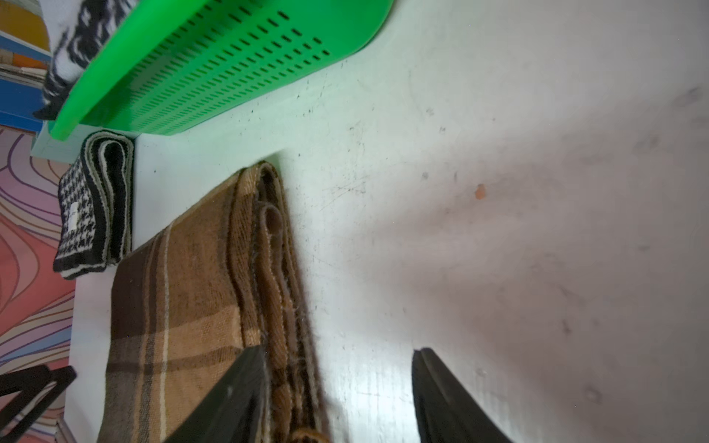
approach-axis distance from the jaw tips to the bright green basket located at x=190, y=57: 9.7 cm.
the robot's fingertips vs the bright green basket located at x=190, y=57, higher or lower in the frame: Lower.
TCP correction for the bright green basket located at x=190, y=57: 8.6 cm left, then 10.2 cm up.
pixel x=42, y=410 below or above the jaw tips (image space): Below.
